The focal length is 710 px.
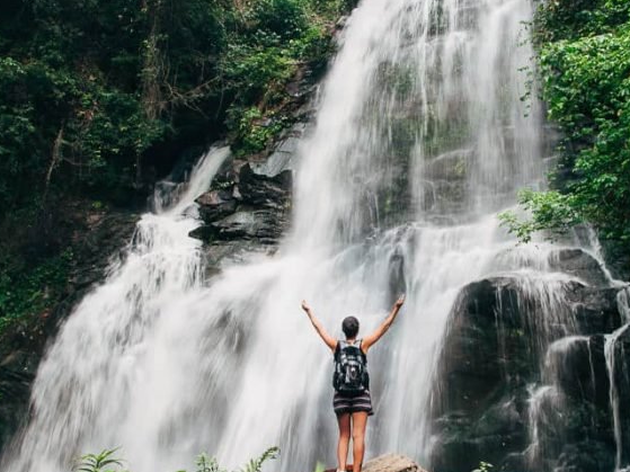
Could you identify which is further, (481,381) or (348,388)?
(481,381)

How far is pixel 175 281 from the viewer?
12.6 metres

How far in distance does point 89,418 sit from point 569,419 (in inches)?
295

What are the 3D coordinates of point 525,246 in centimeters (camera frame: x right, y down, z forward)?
(290, 14, 963)

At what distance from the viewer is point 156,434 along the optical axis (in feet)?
34.9

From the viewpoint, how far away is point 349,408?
5.57m

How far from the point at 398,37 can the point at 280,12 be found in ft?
14.2

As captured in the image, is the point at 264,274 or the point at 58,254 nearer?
the point at 264,274

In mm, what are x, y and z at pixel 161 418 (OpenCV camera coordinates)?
(-2263, 2712, 10717)

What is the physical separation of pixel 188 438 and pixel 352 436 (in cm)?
528

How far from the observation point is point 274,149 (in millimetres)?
14481

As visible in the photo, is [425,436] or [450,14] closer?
[425,436]

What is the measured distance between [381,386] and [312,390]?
1088 mm

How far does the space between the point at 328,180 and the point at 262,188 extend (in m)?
1.29

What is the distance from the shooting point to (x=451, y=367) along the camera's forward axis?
8266 millimetres

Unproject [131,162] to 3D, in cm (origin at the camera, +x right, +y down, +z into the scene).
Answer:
(-415, -167, 1640)

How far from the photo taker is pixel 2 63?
1509cm

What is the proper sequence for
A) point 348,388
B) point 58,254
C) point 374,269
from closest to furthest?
point 348,388, point 374,269, point 58,254

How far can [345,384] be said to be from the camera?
18.4 ft

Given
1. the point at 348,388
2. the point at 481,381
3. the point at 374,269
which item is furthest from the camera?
the point at 374,269

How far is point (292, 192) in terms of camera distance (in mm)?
13681

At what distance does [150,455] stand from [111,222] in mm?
6127

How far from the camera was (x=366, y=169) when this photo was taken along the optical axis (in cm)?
1335
